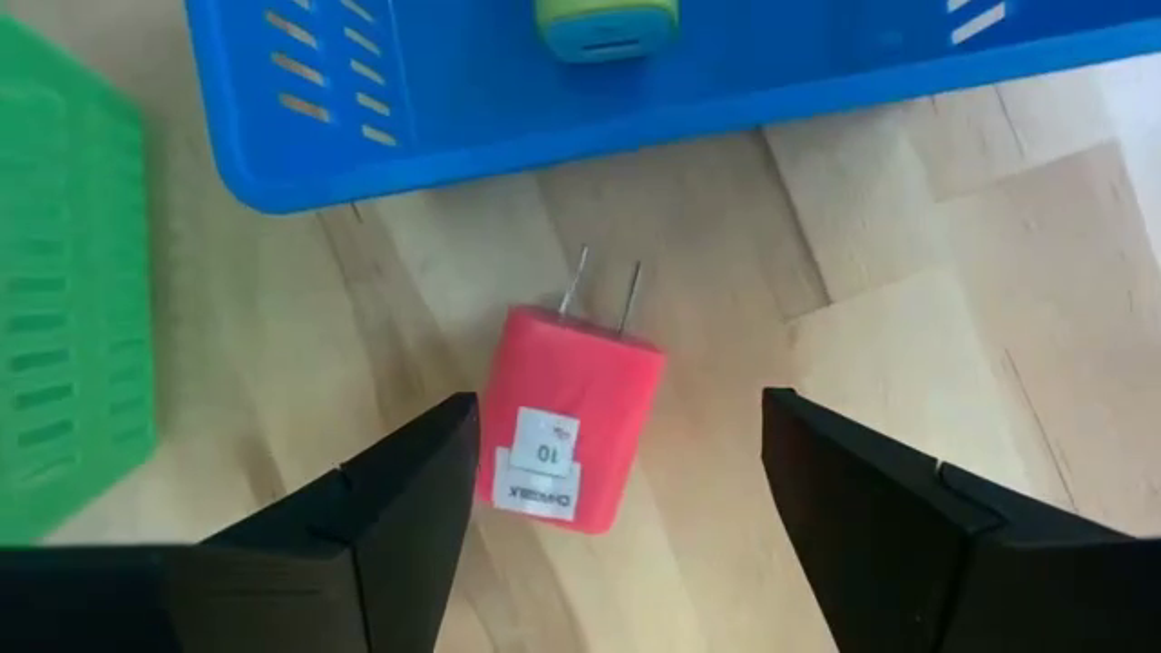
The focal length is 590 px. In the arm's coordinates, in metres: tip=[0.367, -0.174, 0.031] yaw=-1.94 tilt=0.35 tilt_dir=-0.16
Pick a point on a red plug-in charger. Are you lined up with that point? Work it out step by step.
Red plug-in charger: at (570, 445)
Where the gripper would land: (634, 413)
Gap right in the image ~ -0.012 m
Gap up in the image ~ -0.007 m
Image right, in the arm's axes = (cos(yaw), sin(yaw)) = (cos(-1.94), sin(-1.94)) = (-0.361, -0.933)
Image up, in the arm's axes = (-sin(yaw), cos(yaw)) = (0.933, -0.361)
Move = gap right * image right + gap up * image up = -0.012 * (-0.361, -0.933) + (-0.007) * (0.933, -0.361) = (-0.002, 0.014) m
New position = tip + move = (0.367, -0.174) + (-0.002, 0.014) = (0.365, -0.160) m
Distance to move = sqrt((-0.002)**2 + 0.014**2) = 0.014 m
Lined up (within 0.02 m)? 0.014 < 0.02, so yes
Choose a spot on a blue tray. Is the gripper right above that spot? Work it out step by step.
Blue tray: at (599, 126)
Where the gripper would land: (634, 413)
Gap right in the image ~ -0.005 m
Gap up in the image ~ 0.047 m
Image right, in the arm's axes = (cos(yaw), sin(yaw)) = (cos(-1.94), sin(-1.94)) = (-0.361, -0.933)
Image up, in the arm's axes = (-sin(yaw), cos(yaw)) = (0.933, -0.361)
Move = gap right * image right + gap up * image up = -0.005 * (-0.361, -0.933) + 0.047 * (0.933, -0.361) = (0.046, -0.012) m
New position = tip + move = (0.367, -0.174) + (0.046, -0.012) = (0.413, -0.186) m
Distance to move = sqrt(0.046**2 + (-0.012)**2) = 0.048 m
Lined up (within 0.02 m)? 0.048 >= 0.02, so no
